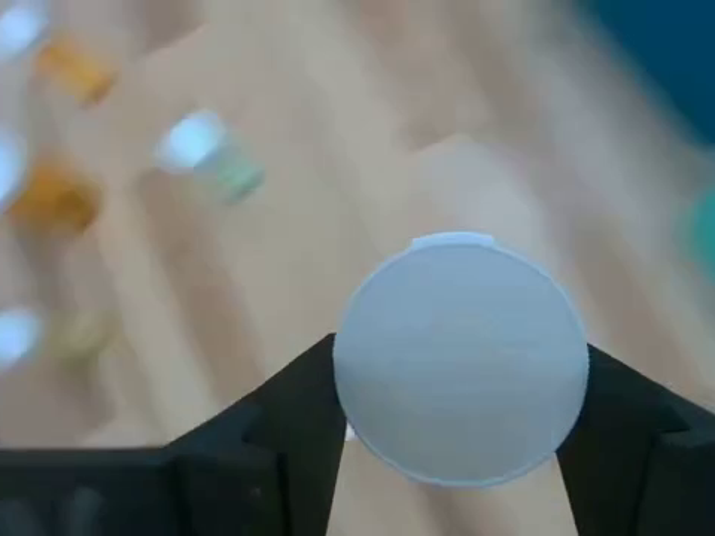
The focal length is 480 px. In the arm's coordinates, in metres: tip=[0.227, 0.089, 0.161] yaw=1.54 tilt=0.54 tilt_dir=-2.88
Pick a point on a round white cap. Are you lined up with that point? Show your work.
Round white cap: at (459, 358)
Spot straight below the gripper: (438, 351)
Error right in the image ~ 0.006 m
Error up in the image ~ -0.001 m
Image right, in the arm's axes = (cos(yaw), sin(yaw)) = (cos(1.54), sin(1.54)) = (0.031, 1.000)
Image up, in the arm's axes = (-sin(yaw), cos(yaw)) = (-1.000, 0.031)
Move = error right * image right + error up * image up = 0.006 * (0.031, 1.000) + (-0.001) * (-1.000, 0.031) = (0.001, 0.006) m
Goal = tip + move = (0.227, 0.089) + (0.001, 0.006) = (0.228, 0.095) m
Length of the move = sqrt(0.001**2 + 0.006**2) = 0.006 m
Lined up (within 0.02 m)? 0.006 < 0.02, so yes
